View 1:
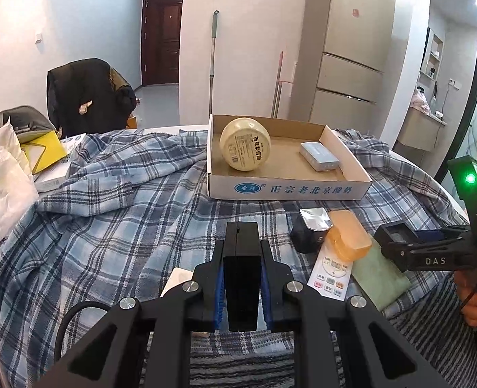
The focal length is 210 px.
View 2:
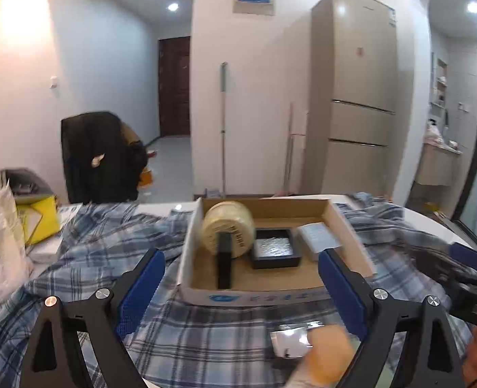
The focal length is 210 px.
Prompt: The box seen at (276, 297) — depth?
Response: 20.9 centimetres.

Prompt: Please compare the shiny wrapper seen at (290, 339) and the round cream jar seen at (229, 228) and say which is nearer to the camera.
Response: The shiny wrapper.

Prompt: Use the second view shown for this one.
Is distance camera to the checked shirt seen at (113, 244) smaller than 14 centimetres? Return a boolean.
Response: False

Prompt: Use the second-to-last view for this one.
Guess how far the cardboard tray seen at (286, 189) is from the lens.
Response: 25.7 centimetres.

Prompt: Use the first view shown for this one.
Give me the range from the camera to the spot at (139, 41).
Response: 293.0 centimetres.

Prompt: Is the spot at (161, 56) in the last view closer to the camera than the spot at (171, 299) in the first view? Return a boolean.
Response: False

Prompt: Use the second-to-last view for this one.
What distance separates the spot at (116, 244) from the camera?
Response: 19.1 centimetres.

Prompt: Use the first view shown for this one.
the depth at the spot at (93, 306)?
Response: 13.4 centimetres.

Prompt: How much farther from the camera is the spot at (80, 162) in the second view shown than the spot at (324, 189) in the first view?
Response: 82.7 centimetres.

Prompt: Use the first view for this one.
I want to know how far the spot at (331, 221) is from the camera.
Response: 19.9 centimetres.

